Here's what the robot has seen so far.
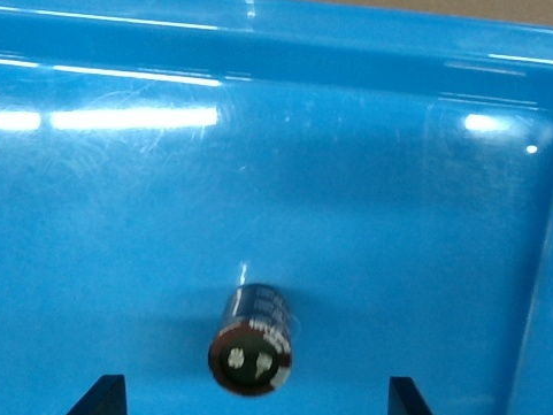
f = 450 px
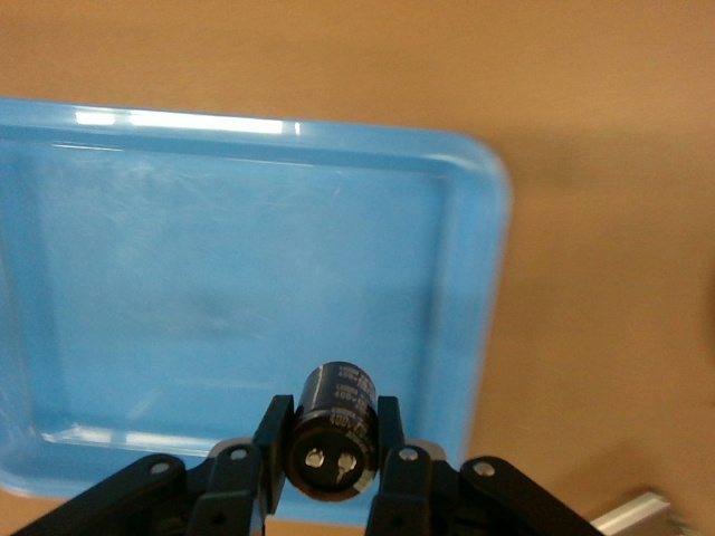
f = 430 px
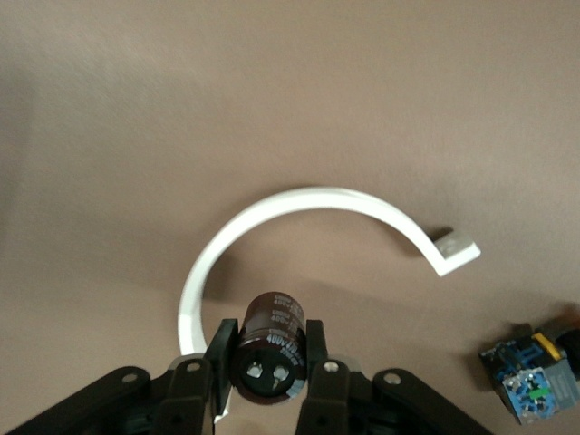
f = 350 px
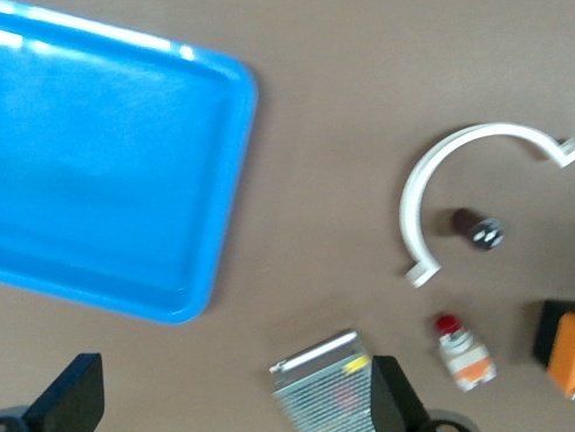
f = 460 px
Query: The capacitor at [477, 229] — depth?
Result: 0.418 metres
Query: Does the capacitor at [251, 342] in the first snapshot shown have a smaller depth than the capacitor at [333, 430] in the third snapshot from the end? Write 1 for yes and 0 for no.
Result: 0
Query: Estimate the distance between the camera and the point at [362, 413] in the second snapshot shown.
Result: 0.142 metres
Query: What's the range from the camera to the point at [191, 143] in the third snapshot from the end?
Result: 0.246 metres
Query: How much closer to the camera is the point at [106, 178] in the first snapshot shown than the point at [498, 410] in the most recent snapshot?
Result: 0.330 metres
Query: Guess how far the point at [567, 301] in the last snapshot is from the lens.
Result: 0.490 metres
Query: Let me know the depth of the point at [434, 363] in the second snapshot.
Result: 0.291 metres
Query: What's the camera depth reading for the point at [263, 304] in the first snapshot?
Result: 0.179 metres
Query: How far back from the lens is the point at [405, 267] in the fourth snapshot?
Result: 0.475 metres
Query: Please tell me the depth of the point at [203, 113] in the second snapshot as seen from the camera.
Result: 0.255 metres
